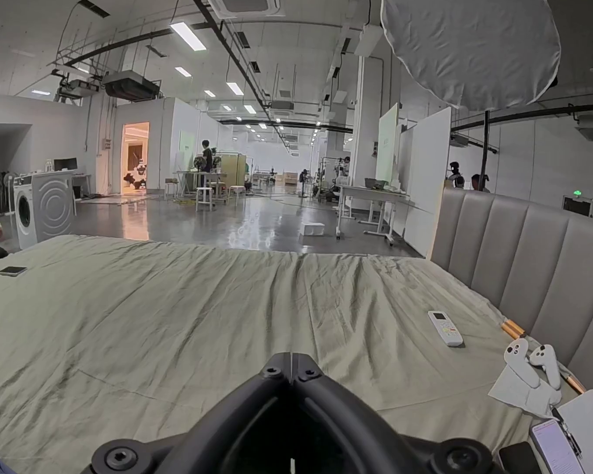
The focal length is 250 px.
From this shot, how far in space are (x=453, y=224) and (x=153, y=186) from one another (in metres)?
7.491

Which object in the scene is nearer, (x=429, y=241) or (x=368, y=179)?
(x=429, y=241)

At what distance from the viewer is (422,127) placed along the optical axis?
2.937 meters

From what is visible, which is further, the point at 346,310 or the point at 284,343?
the point at 346,310

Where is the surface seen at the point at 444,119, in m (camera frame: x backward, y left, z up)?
(-2.256, -1.631, 1.320)

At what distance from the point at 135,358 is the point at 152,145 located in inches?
299.91

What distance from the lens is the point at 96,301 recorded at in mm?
479

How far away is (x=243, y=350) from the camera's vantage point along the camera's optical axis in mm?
418

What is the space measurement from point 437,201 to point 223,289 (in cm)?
255.2

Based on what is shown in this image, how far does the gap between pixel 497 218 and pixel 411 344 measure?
0.536 metres

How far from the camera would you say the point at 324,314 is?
57.0cm

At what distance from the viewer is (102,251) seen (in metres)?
0.807

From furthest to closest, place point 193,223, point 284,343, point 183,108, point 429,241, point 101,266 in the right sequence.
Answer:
1. point 183,108
2. point 193,223
3. point 429,241
4. point 101,266
5. point 284,343

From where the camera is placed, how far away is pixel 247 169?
6.910 m

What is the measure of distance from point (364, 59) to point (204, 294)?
6.742 m

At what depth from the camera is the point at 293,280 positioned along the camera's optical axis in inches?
29.49

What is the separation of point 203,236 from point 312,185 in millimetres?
4531

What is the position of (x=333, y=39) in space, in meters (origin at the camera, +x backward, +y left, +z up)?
(-5.172, -0.967, 5.203)

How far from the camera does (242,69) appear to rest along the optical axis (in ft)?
18.170

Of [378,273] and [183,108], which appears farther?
[183,108]

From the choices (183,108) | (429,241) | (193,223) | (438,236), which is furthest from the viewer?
(183,108)

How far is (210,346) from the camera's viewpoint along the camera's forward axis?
0.415 metres

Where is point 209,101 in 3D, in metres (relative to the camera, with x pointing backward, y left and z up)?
(-6.967, 2.782, 4.396)
